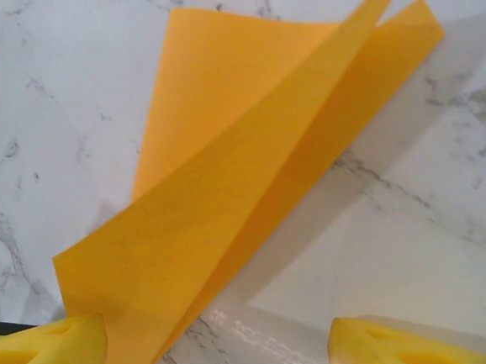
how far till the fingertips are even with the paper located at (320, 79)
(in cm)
0.9

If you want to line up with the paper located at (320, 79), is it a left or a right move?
right

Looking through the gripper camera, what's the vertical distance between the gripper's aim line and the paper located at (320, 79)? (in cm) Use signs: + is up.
+6.6

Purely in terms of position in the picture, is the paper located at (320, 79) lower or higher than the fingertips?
higher

